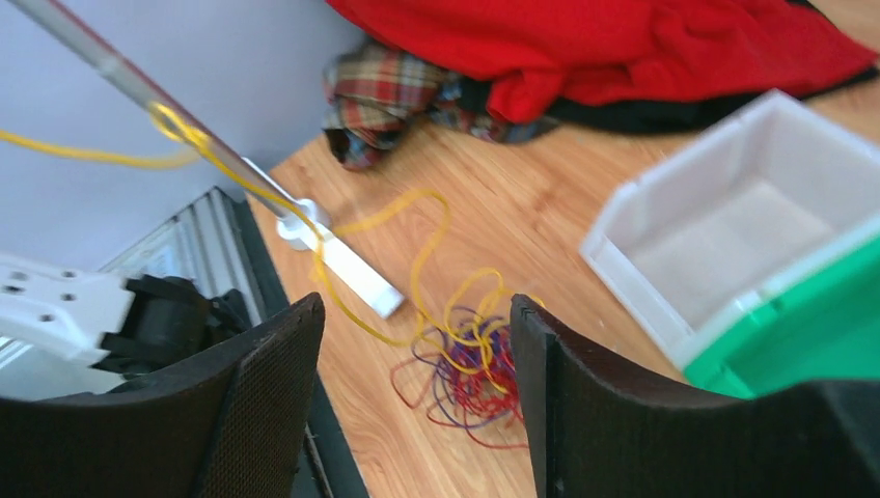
What is the projected distance from the fingertips to the plaid cloth at (386, 88) along the approach direction? (in meters) No need to be exact.
Approx. 0.37 meters

How far is the plaid cloth at (386, 88) displaced sideways from the gripper fingers? (in meters) No need to be exact.
Left: 0.05 meters

